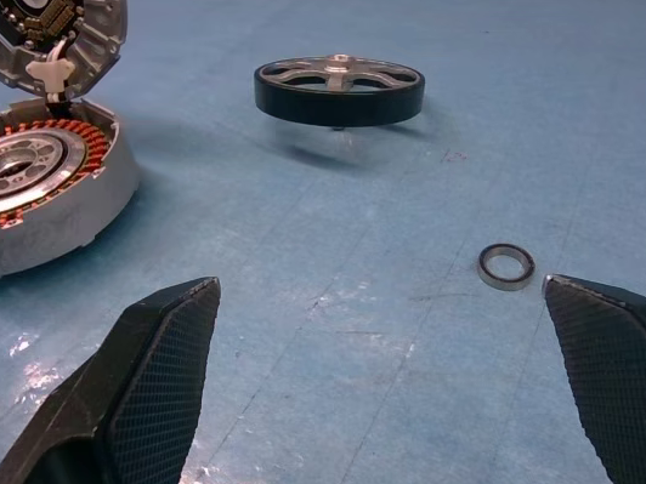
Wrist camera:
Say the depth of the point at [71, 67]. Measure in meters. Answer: 0.225 meters
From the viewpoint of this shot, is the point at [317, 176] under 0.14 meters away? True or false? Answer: false
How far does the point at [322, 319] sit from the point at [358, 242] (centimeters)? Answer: 4.0 centimeters
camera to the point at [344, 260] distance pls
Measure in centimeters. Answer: 19.4 centimeters
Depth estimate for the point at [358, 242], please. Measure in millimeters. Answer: 200 millimeters
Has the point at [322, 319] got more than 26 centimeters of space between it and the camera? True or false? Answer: false
